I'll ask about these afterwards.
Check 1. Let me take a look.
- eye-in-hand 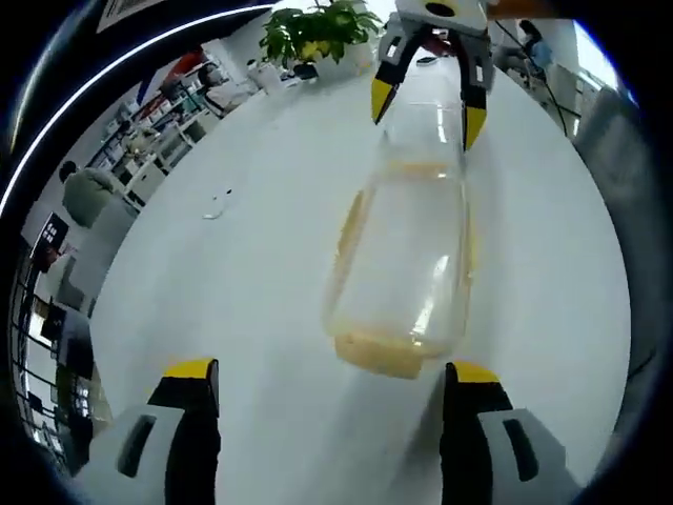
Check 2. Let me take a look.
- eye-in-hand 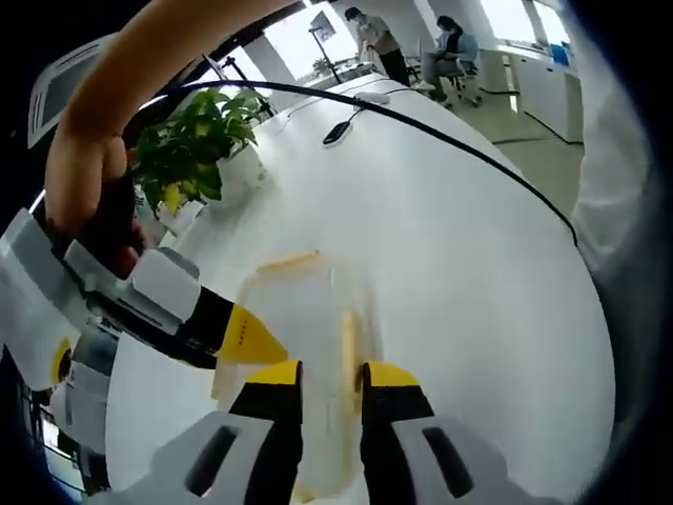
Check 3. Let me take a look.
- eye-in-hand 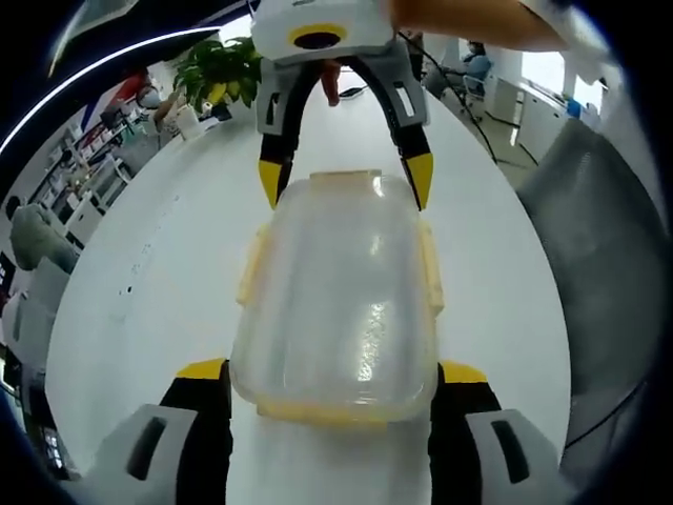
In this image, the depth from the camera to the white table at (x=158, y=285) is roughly 23.6 centimetres.
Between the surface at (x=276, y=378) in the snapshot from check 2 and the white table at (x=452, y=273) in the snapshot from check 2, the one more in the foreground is the surface at (x=276, y=378) in the snapshot from check 2.
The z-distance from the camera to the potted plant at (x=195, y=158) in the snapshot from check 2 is 35.3 centimetres.
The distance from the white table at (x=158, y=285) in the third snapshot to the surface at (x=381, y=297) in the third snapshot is 29.3 centimetres.
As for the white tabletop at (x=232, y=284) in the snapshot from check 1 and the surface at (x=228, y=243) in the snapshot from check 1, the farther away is the surface at (x=228, y=243) in the snapshot from check 1.
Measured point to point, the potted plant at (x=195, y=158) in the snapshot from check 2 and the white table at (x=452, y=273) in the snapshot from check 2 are 47.9 centimetres apart.
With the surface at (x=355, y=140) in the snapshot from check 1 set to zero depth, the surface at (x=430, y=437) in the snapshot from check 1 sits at -18.8 centimetres.
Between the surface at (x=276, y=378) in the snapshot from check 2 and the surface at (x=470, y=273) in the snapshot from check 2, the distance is 18.1 centimetres.
